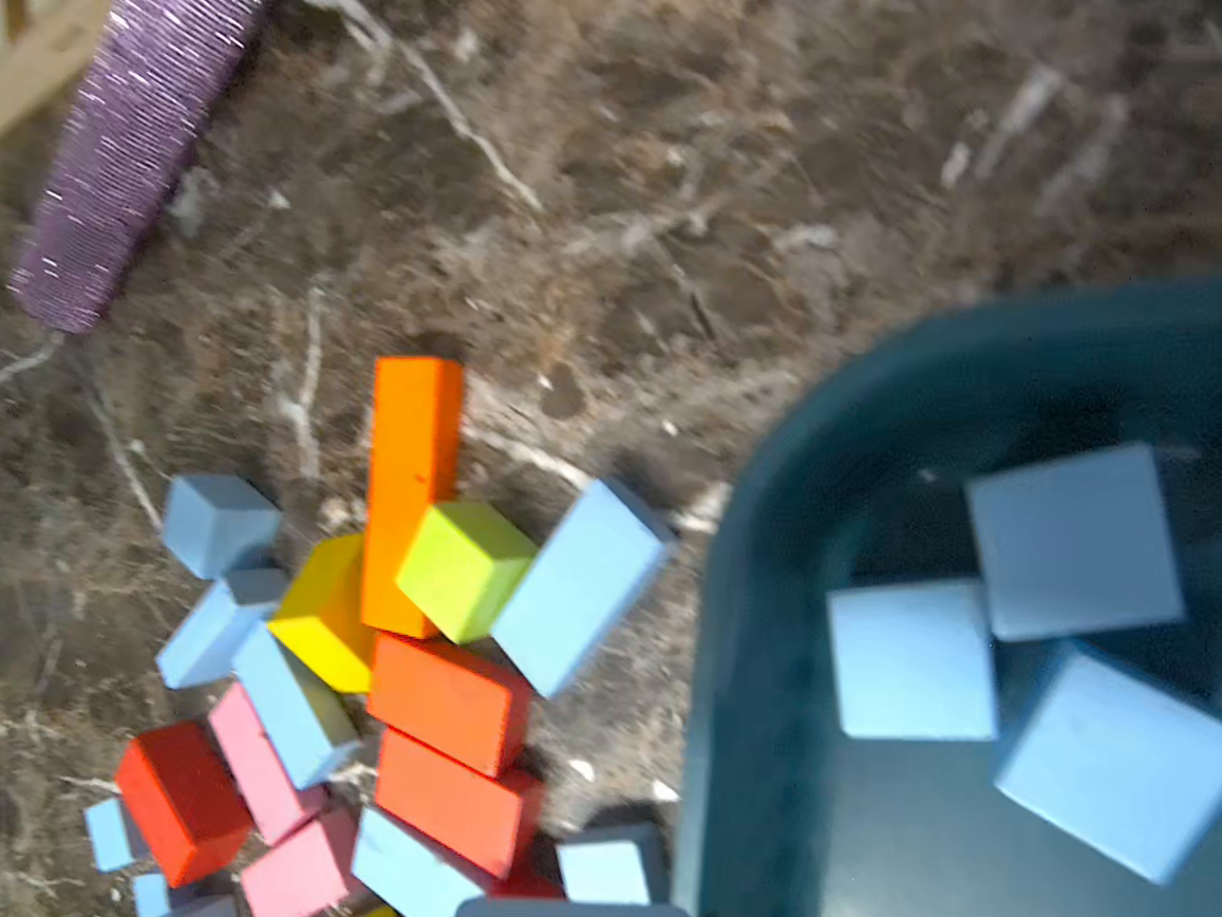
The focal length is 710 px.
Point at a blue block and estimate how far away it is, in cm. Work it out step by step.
Position in the image: (606, 548)
Endpoints: (515, 666), (641, 504)
Size in pixels = sqrt((641 - 515)^2 + (666 - 504)^2) = 205 px
True size: about 6.2 cm
Distance = focal length * true size / size in pixels = 710 * 6.2 / 205 = 21.5 cm
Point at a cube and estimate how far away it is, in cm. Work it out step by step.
Position in the image: (1128, 768)
Endpoints: (1078, 839), (1164, 688)
Size in pixels = sqrt((1164 - 1078)^2 + (839 - 688)^2) = 174 px
True size: about 3.1 cm
Distance = focal length * true size / size in pixels = 710 * 3.1 / 174 = 12.6 cm
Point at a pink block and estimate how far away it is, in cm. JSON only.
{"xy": [283, 807], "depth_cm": 28.7}
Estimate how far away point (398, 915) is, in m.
0.280
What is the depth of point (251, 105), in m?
0.296
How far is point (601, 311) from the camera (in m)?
0.219
